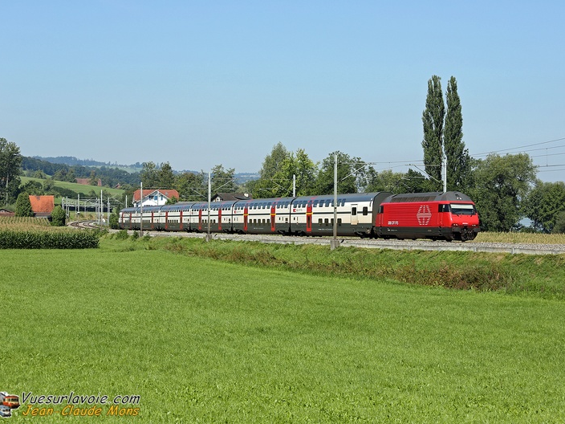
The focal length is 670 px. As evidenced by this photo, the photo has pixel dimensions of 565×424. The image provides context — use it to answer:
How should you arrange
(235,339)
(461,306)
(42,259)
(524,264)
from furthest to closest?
(42,259)
(524,264)
(461,306)
(235,339)

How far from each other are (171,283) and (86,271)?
1080 cm

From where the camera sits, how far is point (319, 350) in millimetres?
18017

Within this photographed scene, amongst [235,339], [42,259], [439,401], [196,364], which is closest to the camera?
[439,401]

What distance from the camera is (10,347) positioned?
1737cm

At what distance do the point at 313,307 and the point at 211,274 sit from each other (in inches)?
713

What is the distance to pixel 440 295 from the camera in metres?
33.5

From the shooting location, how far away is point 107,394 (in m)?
13.1

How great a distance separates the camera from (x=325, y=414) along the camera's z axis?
39.5ft

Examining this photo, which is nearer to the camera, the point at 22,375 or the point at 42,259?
the point at 22,375

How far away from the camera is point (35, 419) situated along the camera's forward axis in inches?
461

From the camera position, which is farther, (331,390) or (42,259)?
(42,259)

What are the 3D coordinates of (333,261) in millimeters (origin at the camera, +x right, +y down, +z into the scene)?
(3971, 3845, 52316)

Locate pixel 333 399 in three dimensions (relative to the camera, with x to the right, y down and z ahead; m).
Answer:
(0.99, 3.63, 13.02)

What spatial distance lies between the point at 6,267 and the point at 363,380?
37.5 m

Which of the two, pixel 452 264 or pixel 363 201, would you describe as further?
pixel 363 201

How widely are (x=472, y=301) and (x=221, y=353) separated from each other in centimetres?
1684

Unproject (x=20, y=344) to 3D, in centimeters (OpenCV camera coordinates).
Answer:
(-688, 349, 1779)

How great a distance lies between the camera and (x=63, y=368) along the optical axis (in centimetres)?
1526

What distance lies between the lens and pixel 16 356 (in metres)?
16.4

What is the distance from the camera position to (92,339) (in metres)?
19.0

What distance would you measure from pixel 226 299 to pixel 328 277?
52.4 feet

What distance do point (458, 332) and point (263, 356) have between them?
7.62 metres
